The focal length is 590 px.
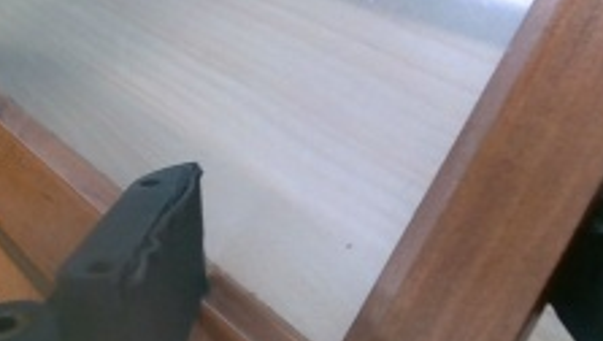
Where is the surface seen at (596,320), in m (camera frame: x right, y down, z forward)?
(0.038, 0.019, 0.073)

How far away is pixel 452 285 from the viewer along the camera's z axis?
7.1 cm

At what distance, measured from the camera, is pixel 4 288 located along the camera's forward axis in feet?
0.346

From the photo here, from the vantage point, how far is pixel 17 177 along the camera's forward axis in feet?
0.424

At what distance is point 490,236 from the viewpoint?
7.0cm

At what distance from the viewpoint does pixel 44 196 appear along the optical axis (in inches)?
4.74

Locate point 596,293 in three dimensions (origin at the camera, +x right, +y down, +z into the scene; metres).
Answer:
(0.037, 0.016, 0.073)

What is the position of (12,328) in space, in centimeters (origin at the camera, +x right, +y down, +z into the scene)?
(-2.9, 1.6, 6.0)

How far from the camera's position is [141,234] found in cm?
7.4

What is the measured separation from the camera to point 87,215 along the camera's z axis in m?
0.108

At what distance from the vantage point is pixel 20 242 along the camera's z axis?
115mm

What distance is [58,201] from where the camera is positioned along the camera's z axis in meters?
0.117
